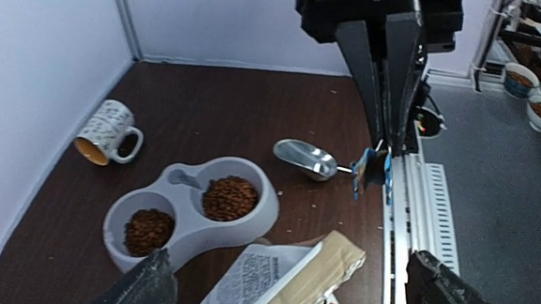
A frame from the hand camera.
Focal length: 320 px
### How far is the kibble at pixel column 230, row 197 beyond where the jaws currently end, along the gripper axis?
roughly 331 millimetres

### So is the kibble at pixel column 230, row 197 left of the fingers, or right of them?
left

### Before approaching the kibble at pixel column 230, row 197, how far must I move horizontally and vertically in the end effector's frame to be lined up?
left by 99 millimetres, down by 252 millimetres

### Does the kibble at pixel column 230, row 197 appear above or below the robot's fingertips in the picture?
above

